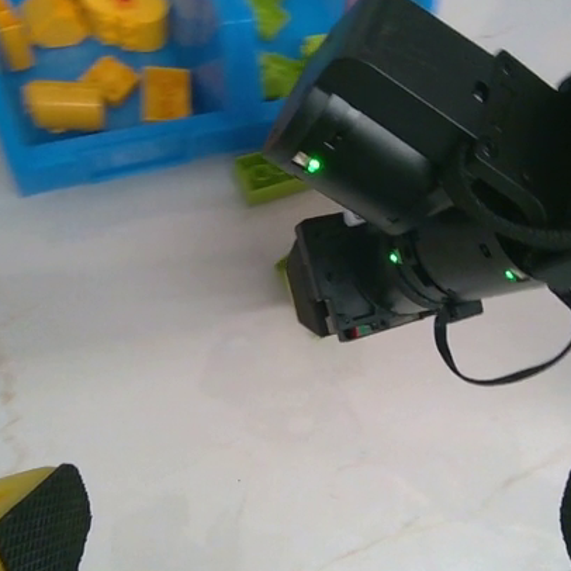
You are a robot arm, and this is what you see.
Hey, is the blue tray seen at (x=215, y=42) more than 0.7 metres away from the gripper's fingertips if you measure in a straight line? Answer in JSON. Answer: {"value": false}
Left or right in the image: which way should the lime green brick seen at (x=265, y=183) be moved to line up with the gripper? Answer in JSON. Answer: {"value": "right"}
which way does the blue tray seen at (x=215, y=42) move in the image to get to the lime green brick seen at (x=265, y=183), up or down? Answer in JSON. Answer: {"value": "down"}
